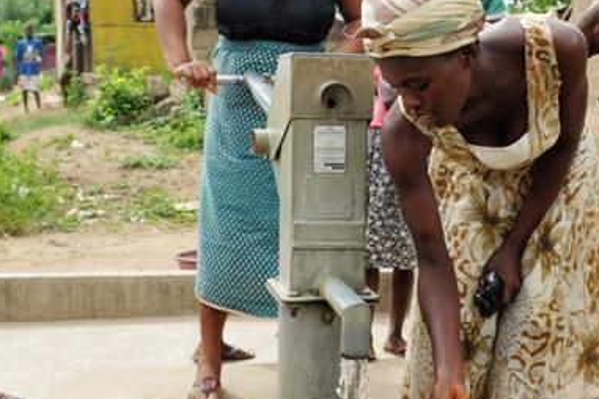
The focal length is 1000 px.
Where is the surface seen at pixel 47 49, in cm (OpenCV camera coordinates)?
(-901, -542, 3680)

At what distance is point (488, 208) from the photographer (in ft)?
7.78

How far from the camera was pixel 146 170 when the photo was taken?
1035cm

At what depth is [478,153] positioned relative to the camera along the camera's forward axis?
2.25 m

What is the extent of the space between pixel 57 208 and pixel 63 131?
5.83m

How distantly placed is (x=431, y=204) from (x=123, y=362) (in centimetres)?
241

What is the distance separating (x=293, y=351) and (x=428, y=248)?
396mm

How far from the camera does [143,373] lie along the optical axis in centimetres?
408

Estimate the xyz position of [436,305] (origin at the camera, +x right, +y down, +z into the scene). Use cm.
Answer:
(30, 24, 222)

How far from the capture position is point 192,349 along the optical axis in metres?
4.48

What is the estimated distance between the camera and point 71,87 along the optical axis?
19467 millimetres

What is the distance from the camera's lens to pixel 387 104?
9.12 feet

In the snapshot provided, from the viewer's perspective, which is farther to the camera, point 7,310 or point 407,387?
point 7,310

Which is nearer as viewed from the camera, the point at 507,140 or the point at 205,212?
the point at 507,140

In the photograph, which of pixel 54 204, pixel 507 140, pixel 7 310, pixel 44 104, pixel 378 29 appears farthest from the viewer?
pixel 44 104

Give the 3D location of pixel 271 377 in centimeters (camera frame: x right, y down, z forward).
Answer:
(-11, 71, 401)

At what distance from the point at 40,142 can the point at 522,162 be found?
442 inches

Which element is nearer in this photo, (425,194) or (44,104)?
(425,194)

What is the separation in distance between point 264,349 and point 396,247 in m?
0.83

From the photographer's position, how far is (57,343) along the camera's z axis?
4.63 meters

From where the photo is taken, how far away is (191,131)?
1211 cm

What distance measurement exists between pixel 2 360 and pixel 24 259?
229 centimetres

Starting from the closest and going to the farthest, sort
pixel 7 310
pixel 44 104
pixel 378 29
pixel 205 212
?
pixel 378 29 < pixel 205 212 < pixel 7 310 < pixel 44 104
